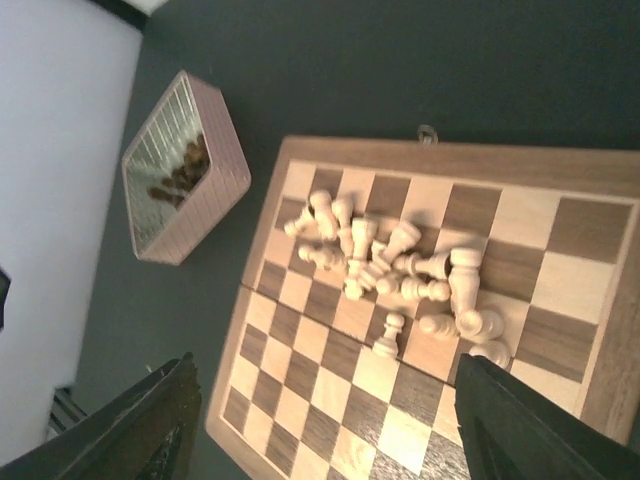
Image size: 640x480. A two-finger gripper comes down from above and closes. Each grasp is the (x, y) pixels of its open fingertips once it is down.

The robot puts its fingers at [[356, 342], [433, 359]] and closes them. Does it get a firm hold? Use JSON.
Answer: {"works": true}

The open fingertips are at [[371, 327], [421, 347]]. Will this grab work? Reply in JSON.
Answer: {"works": true}

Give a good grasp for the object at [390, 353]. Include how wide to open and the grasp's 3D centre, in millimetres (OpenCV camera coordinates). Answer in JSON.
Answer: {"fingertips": [[370, 331], [419, 344]], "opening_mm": 36, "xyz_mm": [50, 62, 252]}

